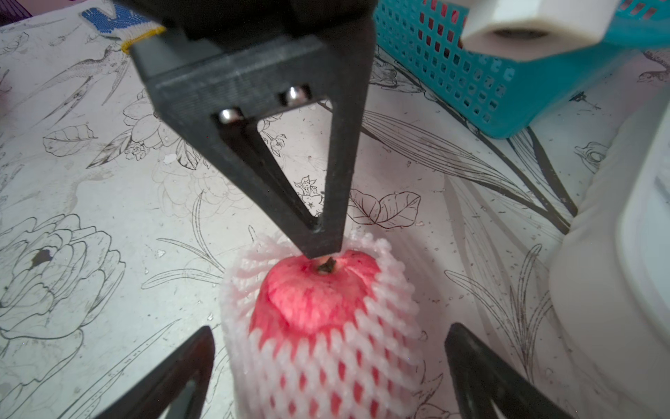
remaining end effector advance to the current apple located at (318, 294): 0.9 cm
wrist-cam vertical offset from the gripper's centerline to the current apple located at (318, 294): Up by 1.4 cm
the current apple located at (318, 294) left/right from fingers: Left by 0.5 cm
